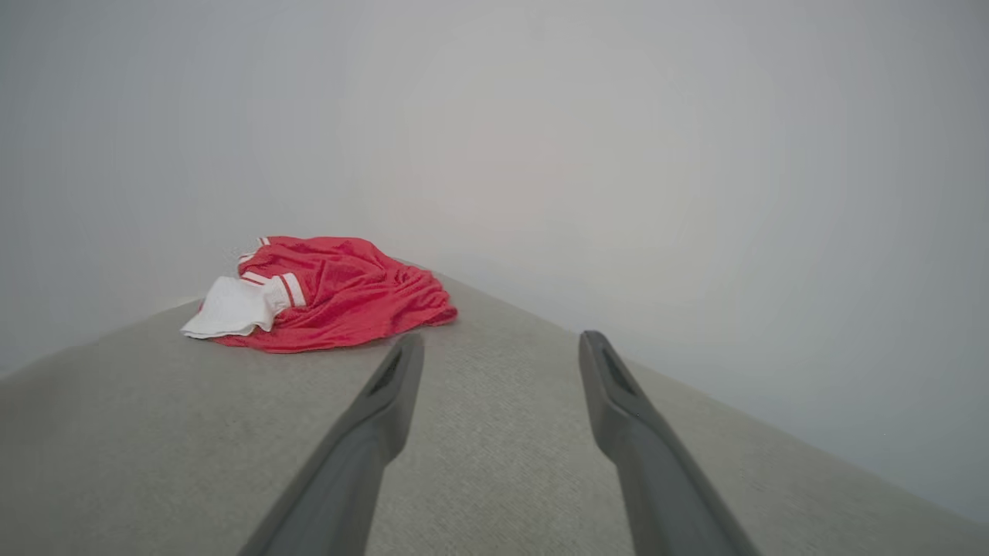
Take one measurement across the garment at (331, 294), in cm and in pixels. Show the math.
True size: about 21.8 cm
Edges: (237, 294), (447, 294)
Apparent size = 447 - 237 = 210 px
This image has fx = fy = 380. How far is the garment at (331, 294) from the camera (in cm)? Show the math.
Depth = focal length * true size / apparent size = 380 * 21.8 / 210 = 39.4 cm
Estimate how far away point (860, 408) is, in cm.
40.3
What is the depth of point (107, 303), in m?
0.728
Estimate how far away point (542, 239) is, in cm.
57.9
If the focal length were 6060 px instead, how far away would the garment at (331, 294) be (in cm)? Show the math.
Depth = focal length * true size / apparent size = 6060 * 21.8 / 210 = 629.1 cm
